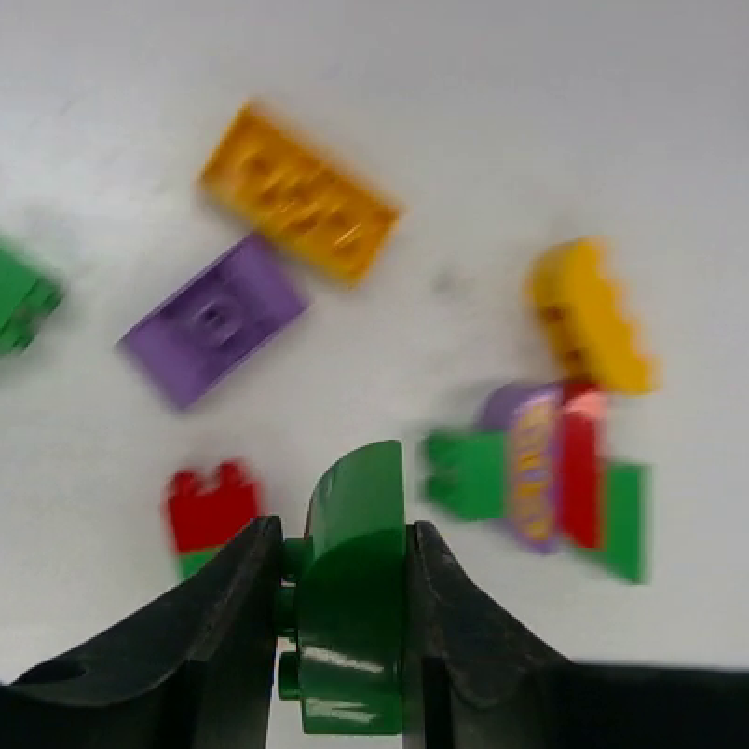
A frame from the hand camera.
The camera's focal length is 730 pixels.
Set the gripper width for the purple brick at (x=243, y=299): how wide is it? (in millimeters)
It measures about 31 mm.
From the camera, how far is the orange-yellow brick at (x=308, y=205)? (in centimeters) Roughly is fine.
About 24 cm from the camera.
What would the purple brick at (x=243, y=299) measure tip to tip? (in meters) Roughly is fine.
Best guess, 0.06 m.
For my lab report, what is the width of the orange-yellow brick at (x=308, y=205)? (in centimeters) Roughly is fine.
I'd estimate 3 cm.
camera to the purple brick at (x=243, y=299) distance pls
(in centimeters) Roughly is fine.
Approximately 24 cm.
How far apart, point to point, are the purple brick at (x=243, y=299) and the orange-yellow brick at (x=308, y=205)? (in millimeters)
It's about 38 mm.
